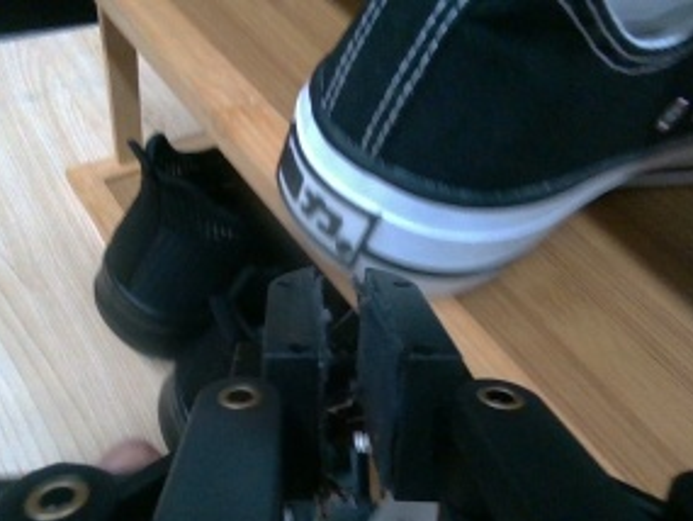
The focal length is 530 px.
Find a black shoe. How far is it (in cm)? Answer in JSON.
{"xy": [186, 247], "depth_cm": 25.2}
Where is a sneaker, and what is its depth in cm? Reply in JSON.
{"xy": [492, 108], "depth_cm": 9.9}
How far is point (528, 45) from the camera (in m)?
0.09
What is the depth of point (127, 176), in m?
0.39
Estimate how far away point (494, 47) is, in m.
0.09
